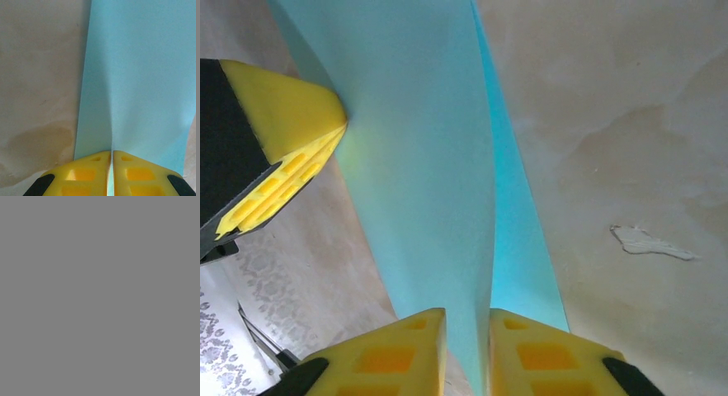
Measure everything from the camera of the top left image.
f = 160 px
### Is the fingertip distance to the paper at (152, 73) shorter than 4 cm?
No.

